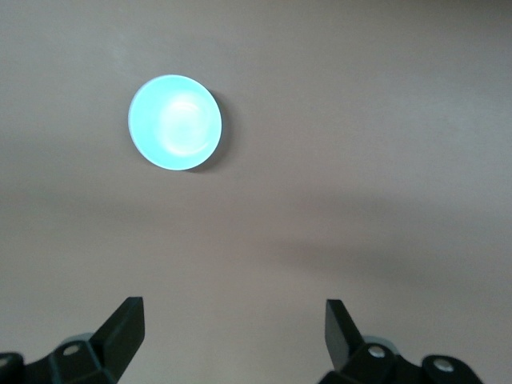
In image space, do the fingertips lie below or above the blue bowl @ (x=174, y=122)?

below

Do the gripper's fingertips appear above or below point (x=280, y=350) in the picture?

above

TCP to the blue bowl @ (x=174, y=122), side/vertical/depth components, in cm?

10.4 left, 12.8 up, 29.0 forward

